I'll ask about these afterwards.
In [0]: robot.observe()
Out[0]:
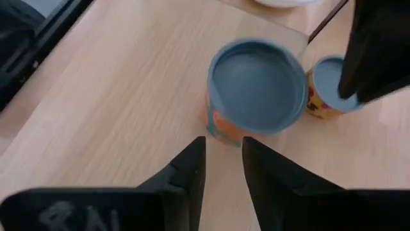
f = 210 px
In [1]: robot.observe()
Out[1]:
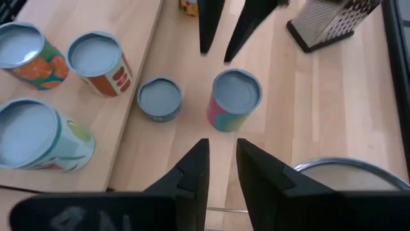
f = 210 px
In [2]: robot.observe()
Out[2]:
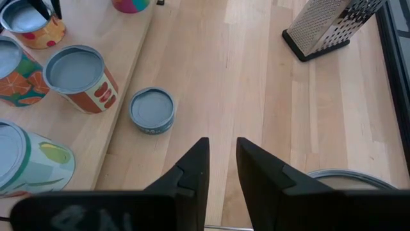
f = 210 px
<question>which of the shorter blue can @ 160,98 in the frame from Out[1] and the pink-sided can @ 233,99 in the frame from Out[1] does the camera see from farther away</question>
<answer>The shorter blue can sits farther back.</answer>
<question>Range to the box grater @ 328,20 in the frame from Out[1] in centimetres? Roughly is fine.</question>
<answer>About 34 centimeters from the camera.</answer>
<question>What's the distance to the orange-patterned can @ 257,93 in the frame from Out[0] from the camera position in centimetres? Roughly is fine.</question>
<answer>Roughly 13 centimeters from the viewpoint.</answer>
